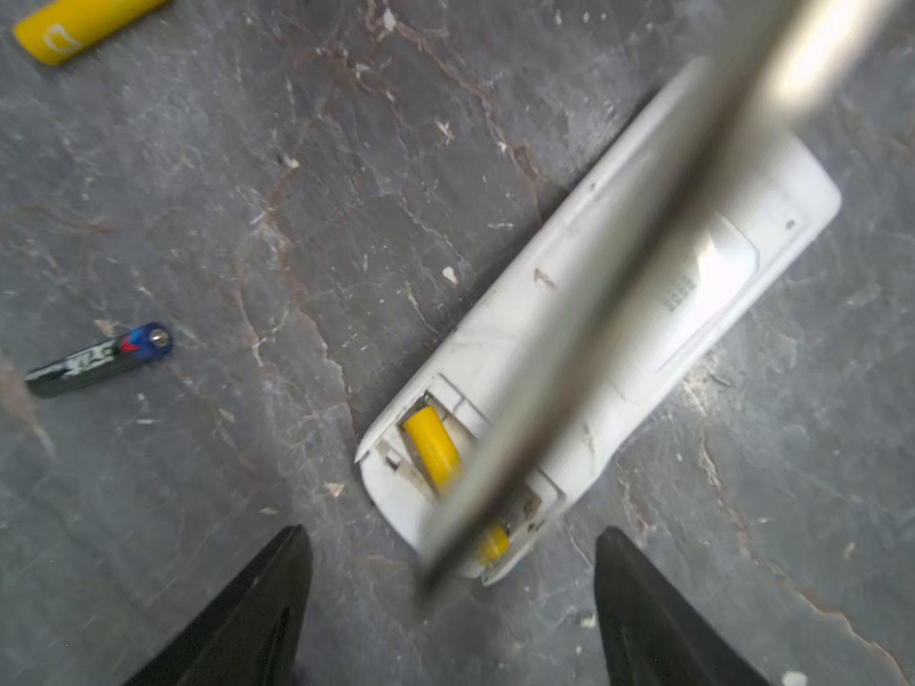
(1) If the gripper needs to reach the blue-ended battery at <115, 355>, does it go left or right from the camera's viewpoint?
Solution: left
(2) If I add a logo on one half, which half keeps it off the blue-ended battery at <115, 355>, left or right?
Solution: right
